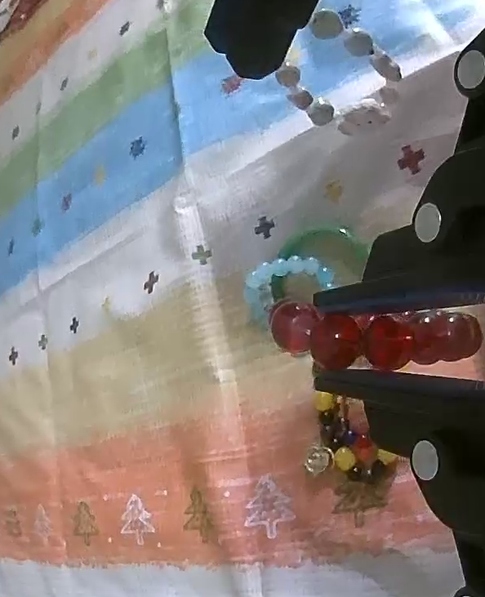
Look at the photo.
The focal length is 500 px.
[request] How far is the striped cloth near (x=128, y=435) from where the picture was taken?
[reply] 40.2 centimeters
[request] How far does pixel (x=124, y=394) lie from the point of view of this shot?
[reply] 41.3 centimeters
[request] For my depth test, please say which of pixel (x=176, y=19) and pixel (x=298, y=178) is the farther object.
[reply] Pixel (x=176, y=19)
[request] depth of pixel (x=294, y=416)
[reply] 32.1 centimeters
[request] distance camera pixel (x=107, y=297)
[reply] 44.3 centimeters
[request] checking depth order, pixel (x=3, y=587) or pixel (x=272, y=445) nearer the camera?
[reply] Pixel (x=272, y=445)
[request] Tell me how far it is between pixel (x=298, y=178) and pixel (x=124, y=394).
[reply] 22.6 centimeters
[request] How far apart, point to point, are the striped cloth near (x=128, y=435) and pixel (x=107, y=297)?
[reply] 12.5 centimeters
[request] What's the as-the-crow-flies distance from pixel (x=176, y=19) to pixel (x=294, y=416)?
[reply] 41.0 centimeters
